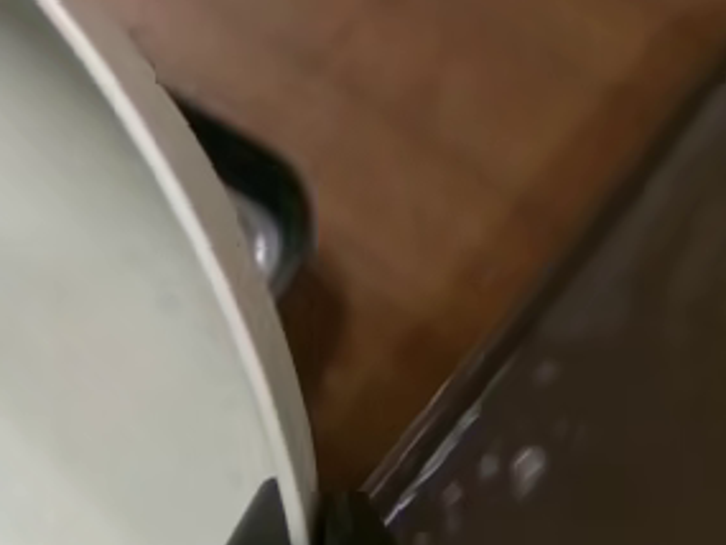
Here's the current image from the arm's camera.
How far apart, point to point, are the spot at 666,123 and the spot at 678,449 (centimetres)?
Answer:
Roughly 12.1 centimetres.
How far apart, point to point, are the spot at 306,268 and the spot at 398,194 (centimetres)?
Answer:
Roughly 4.3 centimetres.
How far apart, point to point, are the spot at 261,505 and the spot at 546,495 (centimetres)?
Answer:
Roughly 21.0 centimetres.
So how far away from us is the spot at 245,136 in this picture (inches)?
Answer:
Somewhere near 10.4 inches.
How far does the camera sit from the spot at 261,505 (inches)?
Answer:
I'd say 3.3 inches.
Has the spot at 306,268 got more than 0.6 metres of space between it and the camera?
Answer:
no
